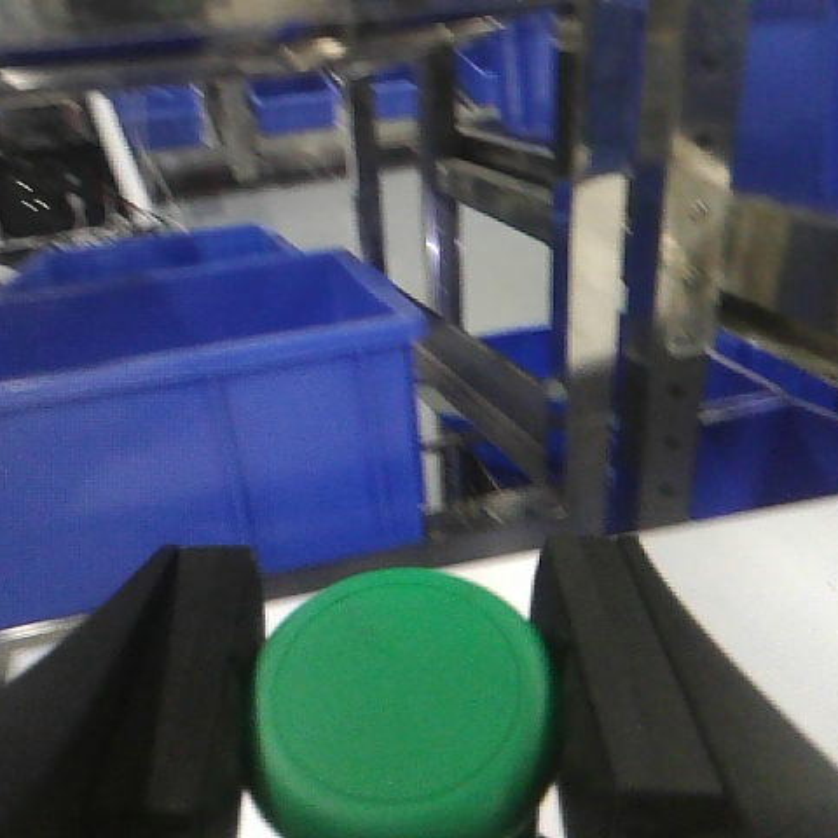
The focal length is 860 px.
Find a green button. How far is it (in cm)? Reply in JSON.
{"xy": [404, 688], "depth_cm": 9.4}
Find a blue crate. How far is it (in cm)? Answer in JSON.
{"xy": [58, 435], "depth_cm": 53.6}
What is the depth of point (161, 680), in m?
0.093
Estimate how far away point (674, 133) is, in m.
0.582
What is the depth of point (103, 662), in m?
0.087
